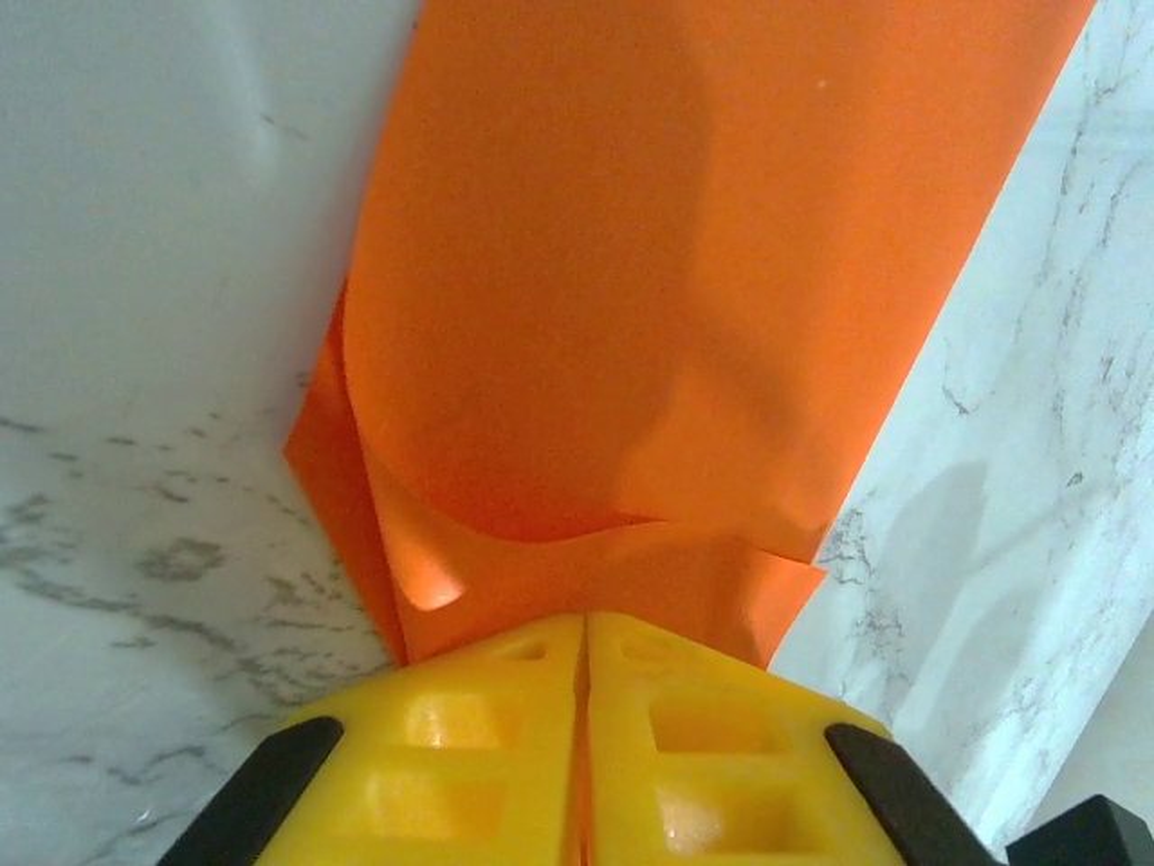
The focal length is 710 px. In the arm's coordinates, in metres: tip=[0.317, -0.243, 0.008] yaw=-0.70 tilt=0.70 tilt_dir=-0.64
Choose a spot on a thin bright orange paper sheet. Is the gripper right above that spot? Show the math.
Thin bright orange paper sheet: pixel (668, 235)
Where the gripper would land: (581, 650)
Error right in the image ≈ 0.011 m
Error up in the image ≈ 0.054 m
Image right, in the arm's axes = (cos(yaw), sin(yaw)) = (cos(-0.70), sin(-0.70)) = (0.765, -0.644)
Image up, in the arm's axes = (-sin(yaw), cos(yaw)) = (0.644, 0.765)
Move = error right × image right + error up × image up = 0.011 × (0.765, -0.644) + 0.054 × (0.644, 0.765) = (0.043, 0.034) m
Goal = tip + move = (0.317, -0.243) + (0.043, 0.034) = (0.360, -0.209) m
Length of the move = √(0.043² + 0.034²) = 0.055 m
Lined up (within 0.02 m)? 0.055 ≥ 0.02, so no
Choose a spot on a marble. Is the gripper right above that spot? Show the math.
Marble: pixel (177, 605)
Where the gripper would land: (581, 650)
Error right in the image ≈ -0.043 m
Error up in the image ≈ 0.031 m
Image right, in the arm's axes = (cos(yaw), sin(yaw)) = (cos(-0.70), sin(-0.70)) = (0.765, -0.644)
Image up, in the arm's axes = (-sin(yaw), cos(yaw)) = (0.644, 0.765)
Move = error right × image right + error up × image up = -0.043 × (0.765, -0.644) + 0.031 × (0.644, 0.765) = (-0.013, 0.051) m
Goal = tip + move = (0.317, -0.243) + (-0.013, 0.051) = (0.304, -0.192) m
Length of the move = √((-0.013)² + 0.051²) = 0.053 m
Lined up (within 0.02 m)? 0.053 ≥ 0.02, so no
